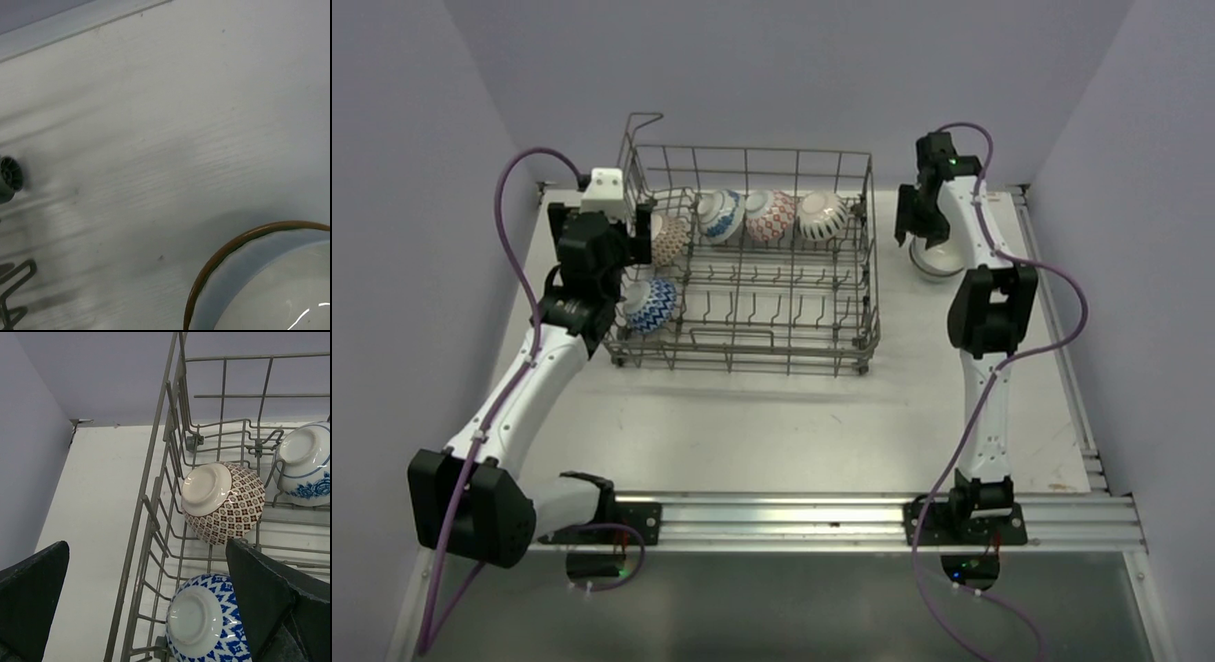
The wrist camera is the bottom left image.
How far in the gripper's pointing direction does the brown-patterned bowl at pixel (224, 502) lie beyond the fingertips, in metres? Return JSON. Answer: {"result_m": 0.123}
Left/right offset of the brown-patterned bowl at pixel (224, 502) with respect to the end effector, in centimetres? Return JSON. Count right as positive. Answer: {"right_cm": 7.9}
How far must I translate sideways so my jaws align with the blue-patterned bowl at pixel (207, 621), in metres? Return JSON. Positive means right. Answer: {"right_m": 0.050}
